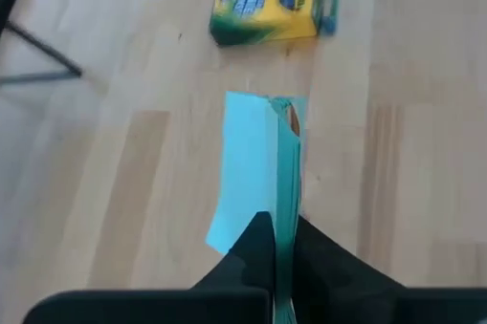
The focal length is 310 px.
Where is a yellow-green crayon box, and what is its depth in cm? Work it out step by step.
Location: (250, 21)
Edges: (210, 22), (320, 22)
Size in the image = 320 − 210 = 110 px
Actual size ≈ 10.1 cm
Depth = focal length × actual size ÷ size in the image = 310 × 10.1 ÷ 110 = 28.5 cm
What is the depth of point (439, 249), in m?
0.203
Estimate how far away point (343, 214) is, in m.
0.230
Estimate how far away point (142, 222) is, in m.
0.286
